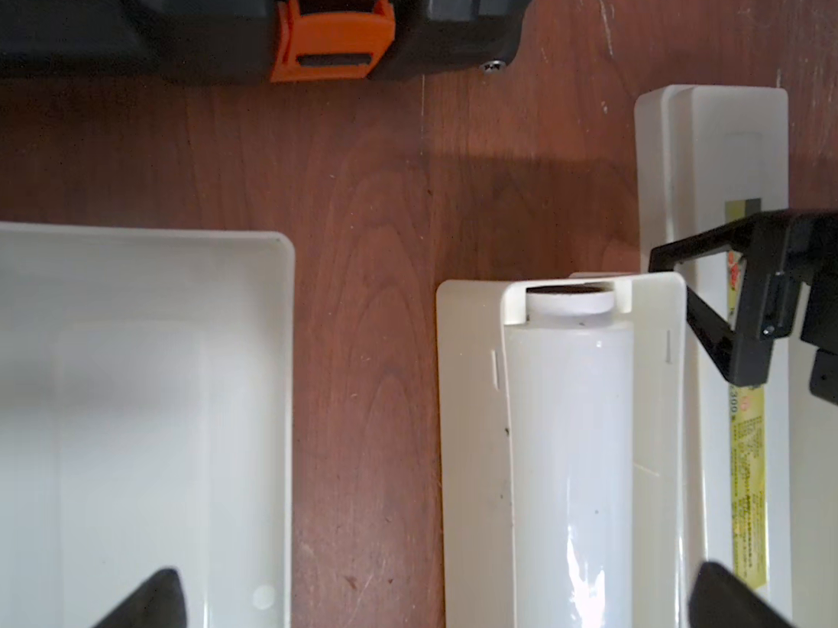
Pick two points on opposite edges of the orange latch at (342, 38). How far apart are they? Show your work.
Physical span ≈ 3.5 cm
Opposite edges: (276, 36), (394, 40)
Span in the image = √((394 − 276)² + (40 − 36)²) = 118 px
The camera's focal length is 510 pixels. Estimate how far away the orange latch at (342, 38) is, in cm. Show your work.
Distance = focal length × physical span / span in the image = 510 × 3.5 / 118 = 15.1 cm
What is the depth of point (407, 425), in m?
0.237
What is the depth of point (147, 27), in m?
0.136
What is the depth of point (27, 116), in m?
0.174
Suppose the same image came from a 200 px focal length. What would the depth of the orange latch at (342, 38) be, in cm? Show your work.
Distance = focal length × physical span / span in the image = 200 × 3.5 / 118 = 5.9 cm
